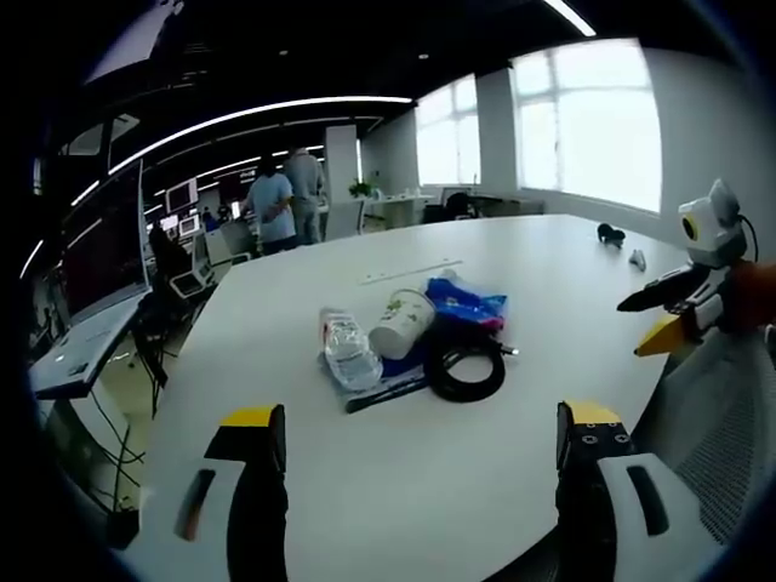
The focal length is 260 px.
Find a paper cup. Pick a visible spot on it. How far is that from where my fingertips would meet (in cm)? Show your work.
Where the fingertips would meet: at (406, 397), depth ≈ 12.4 cm
Paper cup: at (408, 315), depth ≈ 32.2 cm
Ahead = object depth − fingertip depth = 32.2 − 12.4 = 19.8 cm
Right of the fingertips ≈ -0.2 cm
Down from the fingertips ≈ -2.9 cm
Distance = √(ahead² + right² + down²) = √(19.8² + (-0.2)² + (-2.9)²) = 20.0 cm
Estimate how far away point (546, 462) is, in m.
0.180
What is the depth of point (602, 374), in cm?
26.8
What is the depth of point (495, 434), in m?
0.222
